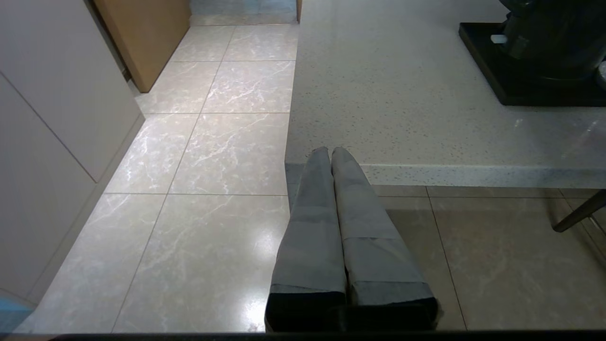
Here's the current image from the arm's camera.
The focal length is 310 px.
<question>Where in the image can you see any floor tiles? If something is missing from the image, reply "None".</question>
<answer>(199, 156)</answer>
